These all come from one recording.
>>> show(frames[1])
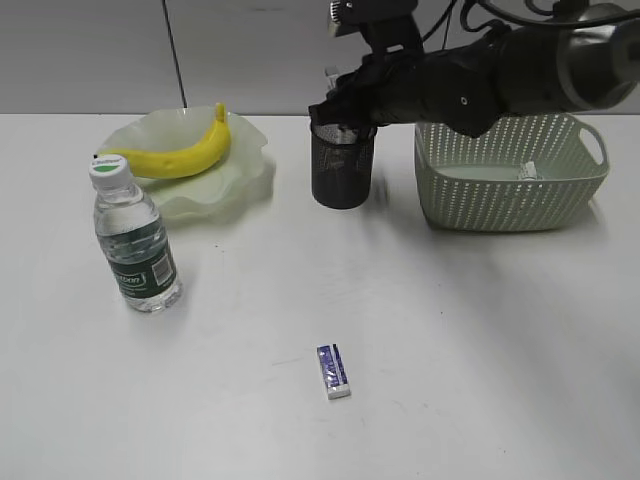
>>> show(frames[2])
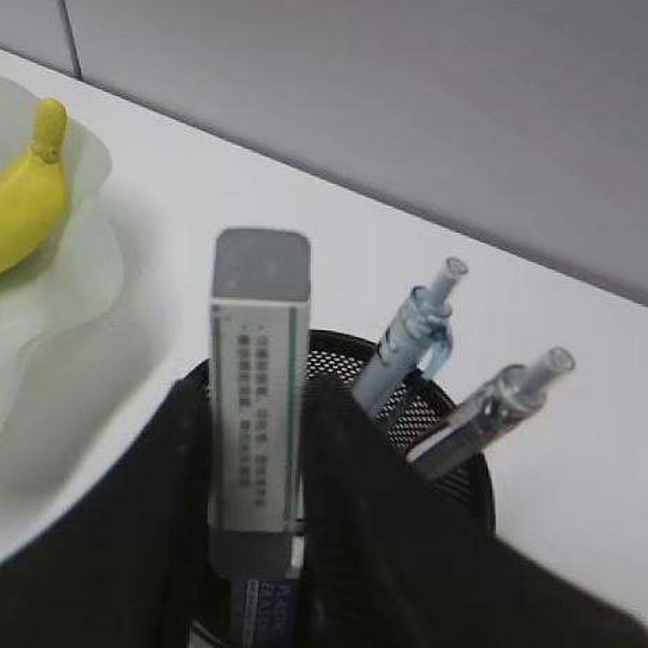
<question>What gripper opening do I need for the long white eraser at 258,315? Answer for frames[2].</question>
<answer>Probably around 0.015 metres.</answer>
